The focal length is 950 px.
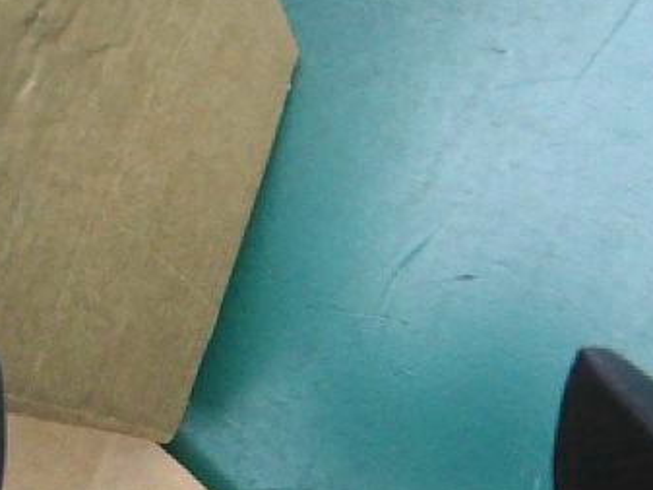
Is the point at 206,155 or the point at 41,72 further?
the point at 206,155

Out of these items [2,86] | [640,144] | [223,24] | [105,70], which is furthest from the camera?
[640,144]

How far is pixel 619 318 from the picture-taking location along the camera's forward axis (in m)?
0.224

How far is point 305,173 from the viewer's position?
0.240 metres

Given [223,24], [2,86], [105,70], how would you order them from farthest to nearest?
[223,24] → [105,70] → [2,86]

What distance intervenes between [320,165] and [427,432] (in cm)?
6.9

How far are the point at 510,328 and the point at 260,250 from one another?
0.063 metres

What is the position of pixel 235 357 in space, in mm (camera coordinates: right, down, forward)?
(-23, 28, 239)

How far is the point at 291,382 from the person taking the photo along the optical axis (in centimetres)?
23.6

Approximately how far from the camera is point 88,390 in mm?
175

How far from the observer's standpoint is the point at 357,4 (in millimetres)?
241

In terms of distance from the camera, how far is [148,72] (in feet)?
0.504

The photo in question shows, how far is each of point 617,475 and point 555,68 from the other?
0.143 metres

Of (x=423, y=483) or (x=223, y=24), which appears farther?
(x=423, y=483)

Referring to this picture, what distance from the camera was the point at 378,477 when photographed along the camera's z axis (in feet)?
0.756

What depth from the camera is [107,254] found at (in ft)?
0.532

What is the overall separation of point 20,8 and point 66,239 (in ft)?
0.141

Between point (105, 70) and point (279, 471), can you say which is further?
point (279, 471)

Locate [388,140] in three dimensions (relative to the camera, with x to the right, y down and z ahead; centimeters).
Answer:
(1.5, -2.6, 23.7)

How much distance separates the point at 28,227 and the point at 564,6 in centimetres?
15.1

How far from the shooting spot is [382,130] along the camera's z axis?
0.237 meters

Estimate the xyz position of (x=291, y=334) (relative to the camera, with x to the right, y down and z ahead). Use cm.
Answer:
(-0.9, 2.2, 23.7)

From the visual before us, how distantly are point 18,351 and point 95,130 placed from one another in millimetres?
35
